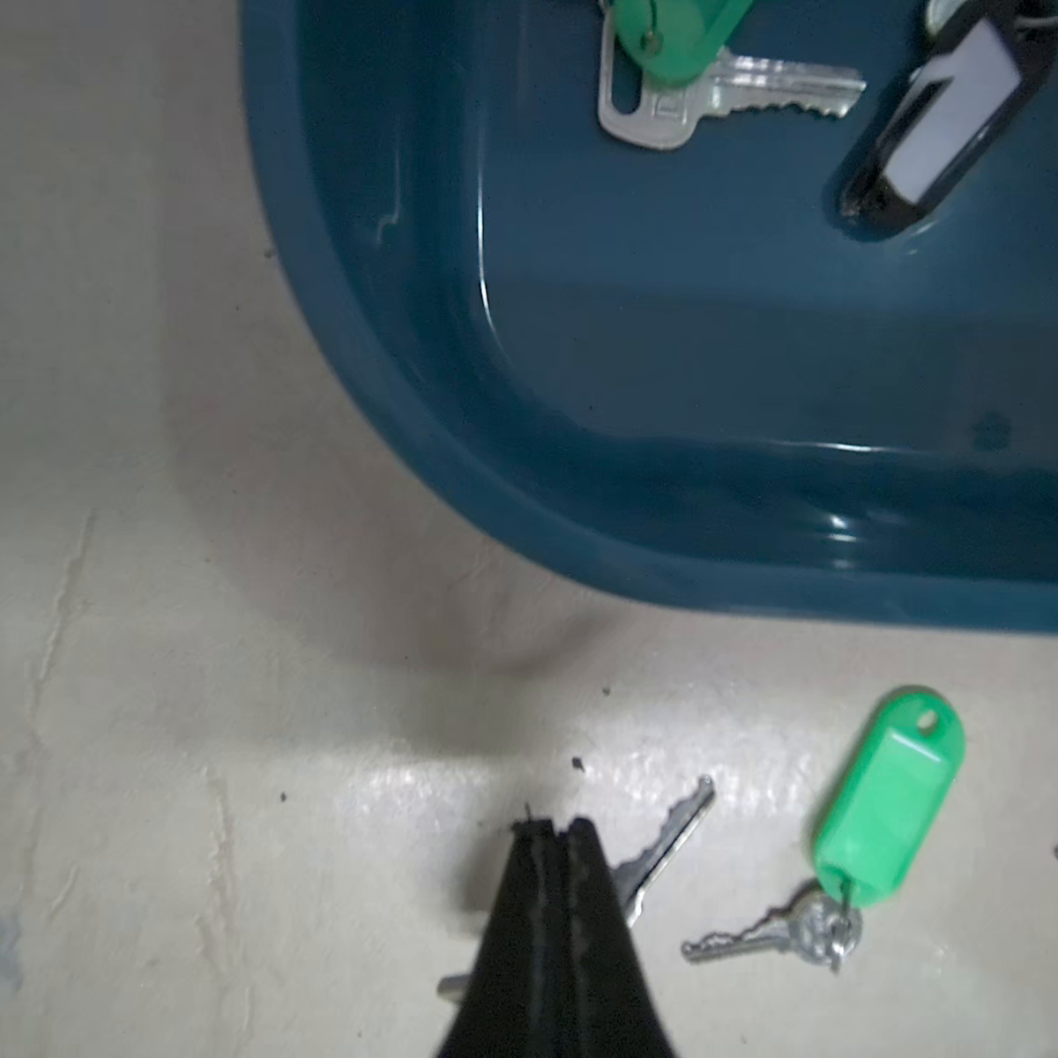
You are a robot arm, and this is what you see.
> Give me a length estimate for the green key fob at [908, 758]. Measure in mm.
My estimate is 49 millimetres.
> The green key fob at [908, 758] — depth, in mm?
The camera is 131 millimetres from the green key fob at [908, 758].
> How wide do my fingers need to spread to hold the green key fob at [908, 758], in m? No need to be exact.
It measures about 0.02 metres.
